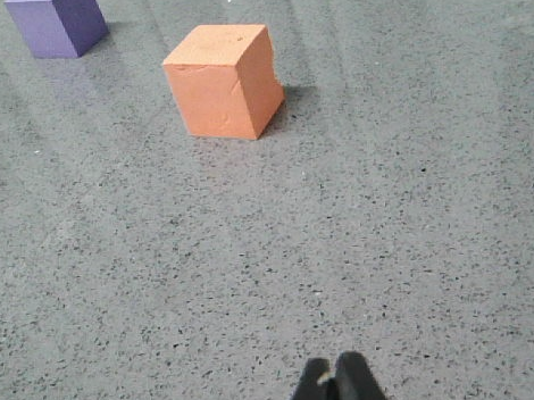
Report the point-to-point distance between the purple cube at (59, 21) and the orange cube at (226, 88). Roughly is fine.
28 cm
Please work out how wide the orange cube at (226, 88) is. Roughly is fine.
8 cm
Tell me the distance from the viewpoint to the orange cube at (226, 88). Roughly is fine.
40 cm
